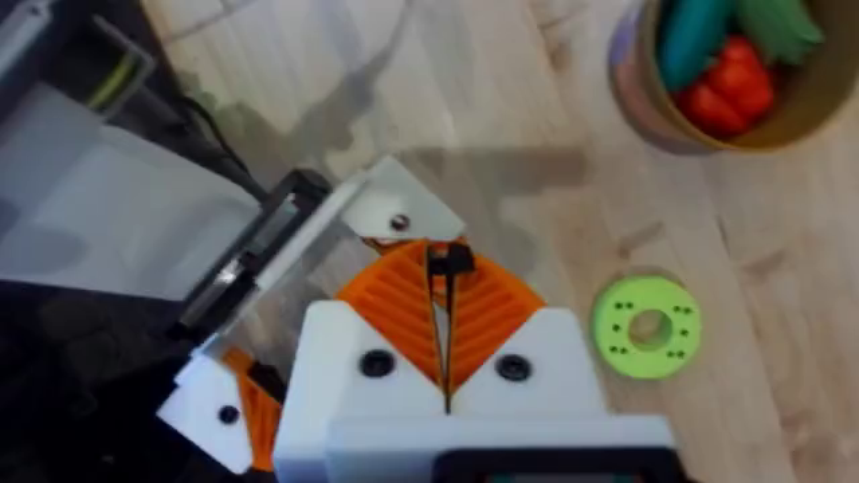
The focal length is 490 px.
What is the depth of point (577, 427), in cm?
10.7
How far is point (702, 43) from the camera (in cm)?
30.0
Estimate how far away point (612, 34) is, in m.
0.392
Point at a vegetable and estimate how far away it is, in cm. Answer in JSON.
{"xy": [698, 32], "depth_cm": 29.9}
